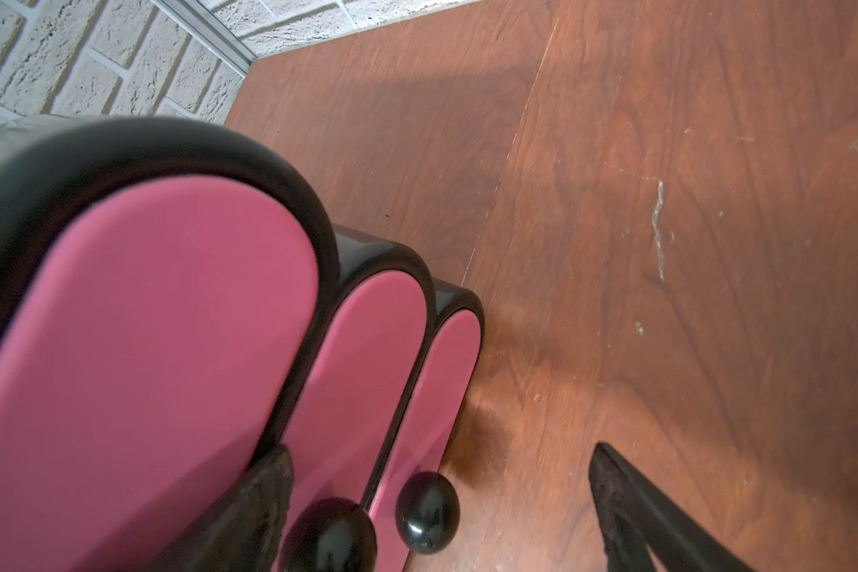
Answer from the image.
Looking down the gripper's axis, the fingertips are behind the knobs by 1.9 cm.
Lining up the fingers on the knobs means moving them 0.6 cm left and 5.7 cm down.
To center on the shut drawers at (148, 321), the arm must translate left.
To line up on the shut drawers, the camera view shows the gripper should go up.
